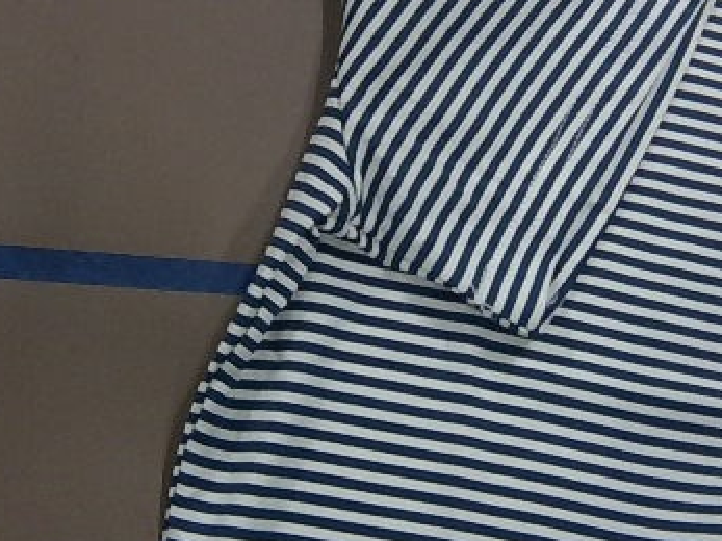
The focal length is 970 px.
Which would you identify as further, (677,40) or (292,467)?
(677,40)

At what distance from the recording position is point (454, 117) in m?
0.315

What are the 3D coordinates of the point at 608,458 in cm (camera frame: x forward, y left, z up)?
(30.0, -7.7, -5.9)

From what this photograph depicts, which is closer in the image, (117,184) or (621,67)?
(117,184)

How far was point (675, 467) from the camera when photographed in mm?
303

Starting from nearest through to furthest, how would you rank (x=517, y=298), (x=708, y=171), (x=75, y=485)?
(x=75, y=485)
(x=517, y=298)
(x=708, y=171)

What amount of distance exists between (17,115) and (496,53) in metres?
0.153

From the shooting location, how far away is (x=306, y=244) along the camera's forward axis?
0.296m

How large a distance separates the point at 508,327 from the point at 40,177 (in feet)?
0.490

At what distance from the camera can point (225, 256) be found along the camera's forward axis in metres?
0.296

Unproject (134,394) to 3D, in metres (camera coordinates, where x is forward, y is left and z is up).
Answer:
(0.283, 0.066, -0.036)

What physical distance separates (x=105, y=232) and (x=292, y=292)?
2.32 inches

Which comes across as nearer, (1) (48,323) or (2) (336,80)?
(1) (48,323)

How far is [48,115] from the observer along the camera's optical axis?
0.970 feet

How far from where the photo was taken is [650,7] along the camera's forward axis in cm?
33.1

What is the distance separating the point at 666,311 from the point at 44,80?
0.685 ft

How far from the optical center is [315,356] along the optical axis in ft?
0.960

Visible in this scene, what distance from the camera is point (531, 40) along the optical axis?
0.324m

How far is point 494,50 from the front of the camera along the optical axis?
1.054 feet

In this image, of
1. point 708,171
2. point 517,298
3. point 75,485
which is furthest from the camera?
point 708,171

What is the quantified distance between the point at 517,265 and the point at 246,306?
0.281ft

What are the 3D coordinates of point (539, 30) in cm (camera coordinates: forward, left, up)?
(32.5, -6.0, 8.1)

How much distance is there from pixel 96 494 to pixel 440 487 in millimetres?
100
